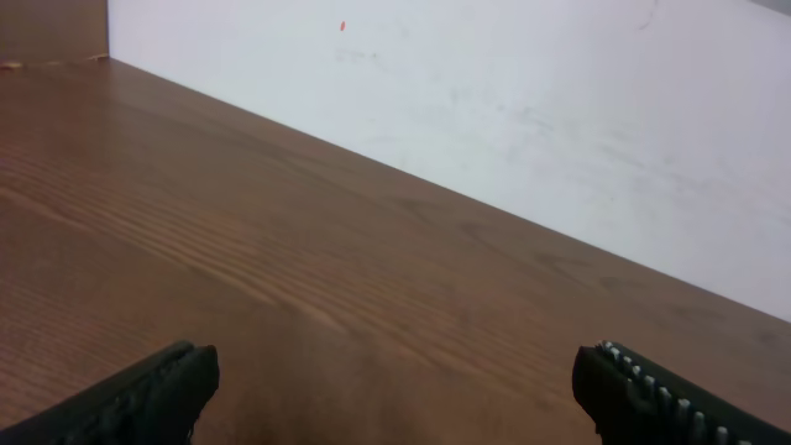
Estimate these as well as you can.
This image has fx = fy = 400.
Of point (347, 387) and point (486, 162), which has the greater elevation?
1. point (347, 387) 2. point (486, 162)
2. point (486, 162)
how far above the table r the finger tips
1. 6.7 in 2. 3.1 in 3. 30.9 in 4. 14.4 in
1. 6.7 in
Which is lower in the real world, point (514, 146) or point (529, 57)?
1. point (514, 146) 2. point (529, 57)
1. point (514, 146)
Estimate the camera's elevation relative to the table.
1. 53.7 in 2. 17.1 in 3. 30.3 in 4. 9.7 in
4. 9.7 in
